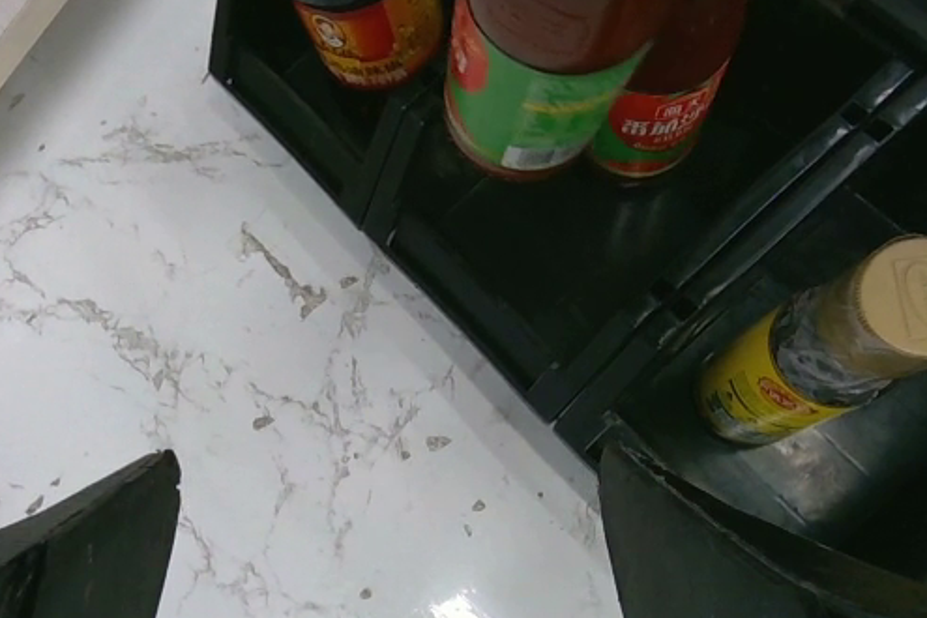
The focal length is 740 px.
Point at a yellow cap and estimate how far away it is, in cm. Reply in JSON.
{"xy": [918, 289], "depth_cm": 16.3}
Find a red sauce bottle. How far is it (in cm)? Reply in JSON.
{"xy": [564, 2], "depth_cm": 15.2}
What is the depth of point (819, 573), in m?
0.083
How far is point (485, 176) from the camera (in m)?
0.351
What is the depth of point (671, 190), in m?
0.333
